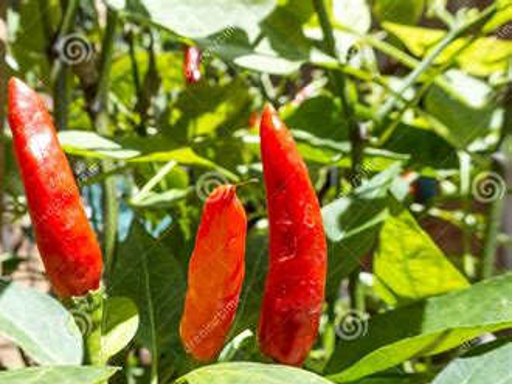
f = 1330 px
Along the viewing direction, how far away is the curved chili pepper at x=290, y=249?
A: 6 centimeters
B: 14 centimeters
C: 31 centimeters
C
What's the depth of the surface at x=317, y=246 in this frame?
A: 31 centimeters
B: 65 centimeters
A
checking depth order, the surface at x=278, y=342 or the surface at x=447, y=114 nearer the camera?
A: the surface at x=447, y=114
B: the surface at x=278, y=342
B
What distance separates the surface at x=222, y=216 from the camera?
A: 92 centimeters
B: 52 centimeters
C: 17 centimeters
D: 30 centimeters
D
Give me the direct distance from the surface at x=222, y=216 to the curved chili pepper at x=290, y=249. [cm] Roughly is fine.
2 centimeters
